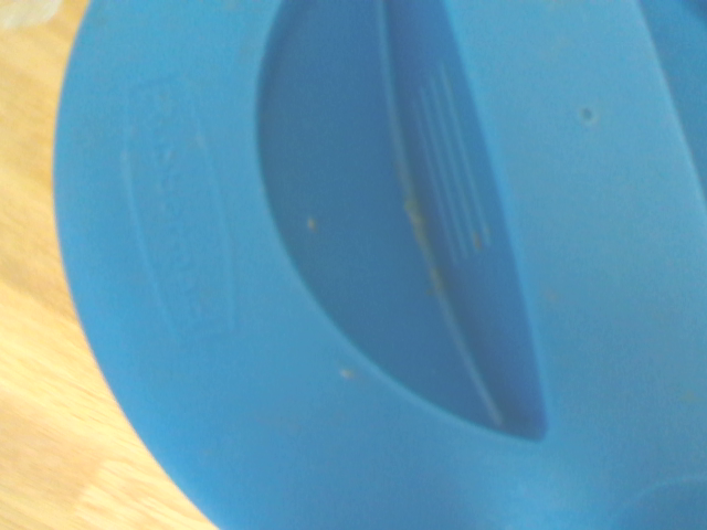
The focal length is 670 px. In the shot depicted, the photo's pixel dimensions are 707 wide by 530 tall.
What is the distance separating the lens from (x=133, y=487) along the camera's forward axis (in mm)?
422

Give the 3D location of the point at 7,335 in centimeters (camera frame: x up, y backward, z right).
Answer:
(-4.4, -39.0, -20.0)

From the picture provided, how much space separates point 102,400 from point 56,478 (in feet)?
0.180

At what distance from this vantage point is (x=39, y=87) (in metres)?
0.366

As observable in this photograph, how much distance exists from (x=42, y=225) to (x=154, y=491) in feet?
0.587

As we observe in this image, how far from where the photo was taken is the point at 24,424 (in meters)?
0.400

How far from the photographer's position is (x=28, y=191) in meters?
0.376

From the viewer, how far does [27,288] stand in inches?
15.25

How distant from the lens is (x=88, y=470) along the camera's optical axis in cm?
41.4

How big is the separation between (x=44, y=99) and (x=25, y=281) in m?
0.103

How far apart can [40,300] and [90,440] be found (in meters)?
0.091

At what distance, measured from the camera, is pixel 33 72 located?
36.4 centimetres

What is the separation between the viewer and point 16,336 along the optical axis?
15.40 inches

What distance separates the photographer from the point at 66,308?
1.296 feet

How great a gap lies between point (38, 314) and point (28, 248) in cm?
3.9

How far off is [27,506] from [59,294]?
13.4cm

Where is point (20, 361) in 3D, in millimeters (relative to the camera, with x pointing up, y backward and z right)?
(-60, -393, -194)

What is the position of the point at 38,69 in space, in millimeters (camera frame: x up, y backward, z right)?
(102, -364, -170)
